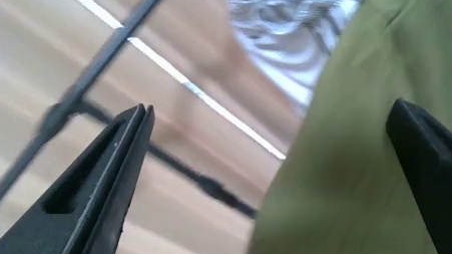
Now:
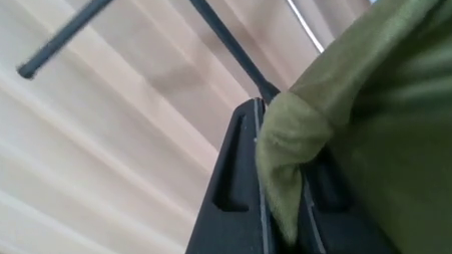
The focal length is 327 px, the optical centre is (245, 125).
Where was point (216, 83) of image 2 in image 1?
[158, 181]
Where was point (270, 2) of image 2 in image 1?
[185, 99]
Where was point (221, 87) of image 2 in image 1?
[164, 183]
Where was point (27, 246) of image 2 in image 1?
out of view
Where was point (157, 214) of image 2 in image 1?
out of view
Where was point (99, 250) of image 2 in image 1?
out of view
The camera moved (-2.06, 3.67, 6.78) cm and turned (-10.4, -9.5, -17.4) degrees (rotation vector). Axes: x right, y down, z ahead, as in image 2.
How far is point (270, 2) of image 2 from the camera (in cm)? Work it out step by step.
Match in image 1: (185, 99)
Lens distortion: small
Corrected for the turn = (185, 99) rotated by (10.4, 9.5, 17.4) degrees = (258, 30)
Shift in y = 30 − 2 = 28 px
Pixels from centre = 30 − 125 = -95 px
Depth = (focal length × move down − pixels from centre × move ahead) / shift = (327 × 3.67 − (-95) × 6.78) / 28 = (1200.09 − (-644.1)) / 28 = 1844.19 / 28 = 65.9 cm
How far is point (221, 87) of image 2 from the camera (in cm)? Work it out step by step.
Match in image 1: (164, 183)
Lens distortion: small
Corrected for the turn = (164, 183) rotated by (10.4, 9.5, 17.4) degrees = (215, 105)
Shift in y = 105 − 87 = 18 px
Pixels from centre = 105 − 125 = -20 px
Depth = (focal length × move down − pixels from centre × move ahead) / shift = (327 × 3.67 − (-20) × 6.78) / 18 = (1200.09 − (-135.6)) / 18 = 1335.69 / 18 = 74.2 cm
